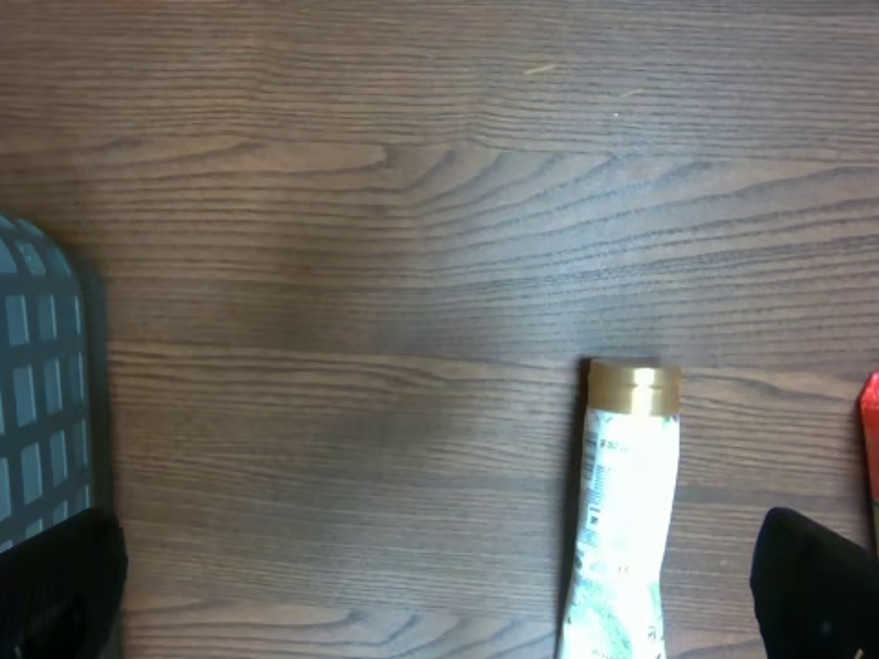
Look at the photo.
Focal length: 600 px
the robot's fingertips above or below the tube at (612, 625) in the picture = Above
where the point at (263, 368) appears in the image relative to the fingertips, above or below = Above
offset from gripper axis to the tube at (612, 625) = Right by 10.1 centimetres, then down by 21.5 centimetres
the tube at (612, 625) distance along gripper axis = 14.9 centimetres
